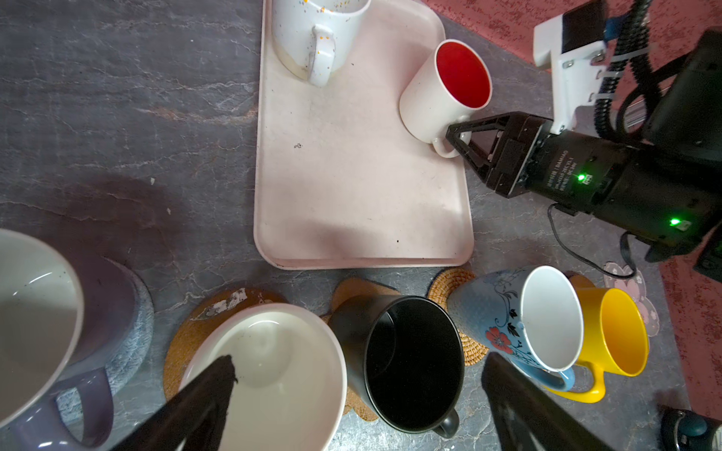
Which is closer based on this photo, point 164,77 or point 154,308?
point 154,308

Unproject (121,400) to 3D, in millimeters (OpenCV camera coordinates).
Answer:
(-177, 123, 190)

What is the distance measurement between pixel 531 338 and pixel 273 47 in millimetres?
409

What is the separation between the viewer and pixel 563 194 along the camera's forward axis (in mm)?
220

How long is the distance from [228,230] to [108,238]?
0.09m

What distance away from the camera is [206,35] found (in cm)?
27.4

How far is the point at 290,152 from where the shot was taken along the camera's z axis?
0.28m

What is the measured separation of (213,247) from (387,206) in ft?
0.62

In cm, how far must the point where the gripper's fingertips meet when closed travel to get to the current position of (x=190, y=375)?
8.2

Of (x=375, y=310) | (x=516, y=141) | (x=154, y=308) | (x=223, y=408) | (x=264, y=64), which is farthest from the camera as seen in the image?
(x=264, y=64)

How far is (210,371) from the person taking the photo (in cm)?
8.2

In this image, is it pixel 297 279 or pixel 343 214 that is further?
pixel 343 214

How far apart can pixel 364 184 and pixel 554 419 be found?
0.26 m

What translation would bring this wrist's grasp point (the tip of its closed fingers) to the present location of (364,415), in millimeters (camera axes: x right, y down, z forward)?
(6, 124, 153)

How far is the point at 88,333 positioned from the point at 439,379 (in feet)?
0.72

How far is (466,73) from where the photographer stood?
12.45 inches

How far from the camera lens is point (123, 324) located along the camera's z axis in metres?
0.17

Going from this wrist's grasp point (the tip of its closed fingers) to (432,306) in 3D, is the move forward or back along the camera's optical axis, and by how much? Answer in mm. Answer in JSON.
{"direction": "forward", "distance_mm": 98}

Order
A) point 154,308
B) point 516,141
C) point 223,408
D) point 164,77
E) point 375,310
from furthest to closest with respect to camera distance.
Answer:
point 164,77, point 516,141, point 154,308, point 375,310, point 223,408

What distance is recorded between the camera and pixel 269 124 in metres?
0.28

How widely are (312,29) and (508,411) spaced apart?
28.2 cm

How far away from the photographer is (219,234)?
0.780 ft

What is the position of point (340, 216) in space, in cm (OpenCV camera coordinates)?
(-2.0, -0.7, 28.4)

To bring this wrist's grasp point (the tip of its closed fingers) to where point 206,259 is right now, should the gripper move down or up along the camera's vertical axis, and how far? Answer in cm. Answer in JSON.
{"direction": "up", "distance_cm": 2.0}

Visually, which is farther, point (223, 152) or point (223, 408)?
point (223, 152)

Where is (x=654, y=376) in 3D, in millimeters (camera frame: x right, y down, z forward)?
(515, 249, 441)

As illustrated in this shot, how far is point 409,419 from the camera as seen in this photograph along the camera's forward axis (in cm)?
17.3
